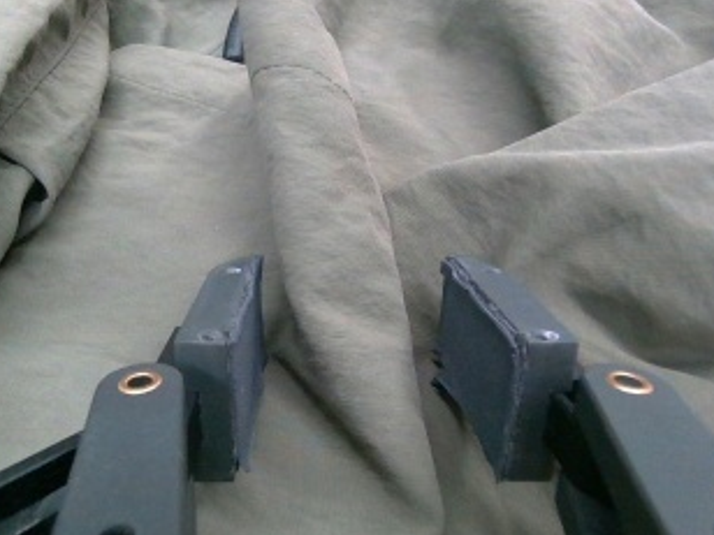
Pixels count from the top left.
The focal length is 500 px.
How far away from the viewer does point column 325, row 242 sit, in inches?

3.2 inches.

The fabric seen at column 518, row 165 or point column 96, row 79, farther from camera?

Point column 96, row 79.

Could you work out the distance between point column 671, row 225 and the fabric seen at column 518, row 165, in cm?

2.6 centimetres.

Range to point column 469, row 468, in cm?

9.0 centimetres.

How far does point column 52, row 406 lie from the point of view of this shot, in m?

0.094 metres.

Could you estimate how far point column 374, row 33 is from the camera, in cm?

17.4 centimetres.

